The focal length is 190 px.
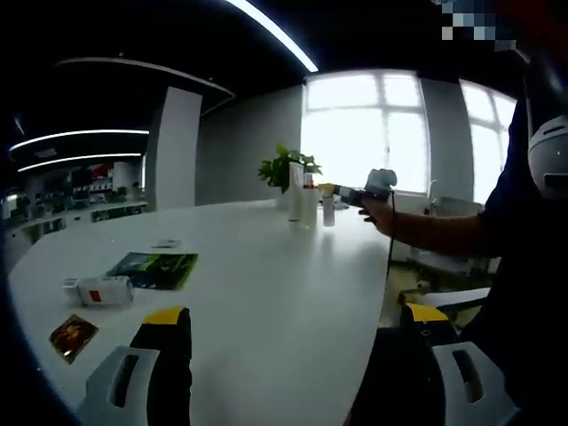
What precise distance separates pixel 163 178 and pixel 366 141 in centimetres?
286.8

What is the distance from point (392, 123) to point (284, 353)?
8.475 feet

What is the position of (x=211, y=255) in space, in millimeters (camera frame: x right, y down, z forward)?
(-151, 58, 324)

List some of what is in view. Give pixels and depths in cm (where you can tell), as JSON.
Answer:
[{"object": "held bottle", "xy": [327, 209], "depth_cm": 51.4}, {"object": "clear bottle", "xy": [310, 202]}, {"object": "red label", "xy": [96, 295]}, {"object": "small dark card", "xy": [76, 335]}, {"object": "white table", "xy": [266, 284], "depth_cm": 23.7}, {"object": "dark green leaflet", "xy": [156, 268], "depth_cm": 23.3}]

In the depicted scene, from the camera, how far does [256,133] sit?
9.206 feet

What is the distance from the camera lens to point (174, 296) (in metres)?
0.180

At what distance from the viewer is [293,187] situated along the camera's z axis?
485mm

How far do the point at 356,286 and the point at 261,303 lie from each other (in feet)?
0.413

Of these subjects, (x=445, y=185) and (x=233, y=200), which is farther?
(x=233, y=200)

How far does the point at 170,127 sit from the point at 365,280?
10.263 feet

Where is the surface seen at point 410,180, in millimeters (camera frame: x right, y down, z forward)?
(1440, -531, 1940)

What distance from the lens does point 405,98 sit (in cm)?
172.8

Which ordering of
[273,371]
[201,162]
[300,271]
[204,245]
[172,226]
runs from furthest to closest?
[201,162] > [172,226] > [204,245] > [300,271] > [273,371]

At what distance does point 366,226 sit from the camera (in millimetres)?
637

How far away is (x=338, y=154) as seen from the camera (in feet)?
7.587

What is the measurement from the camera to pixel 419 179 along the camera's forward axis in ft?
6.168

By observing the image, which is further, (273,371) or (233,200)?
(233,200)

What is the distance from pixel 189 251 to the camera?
0.335 meters
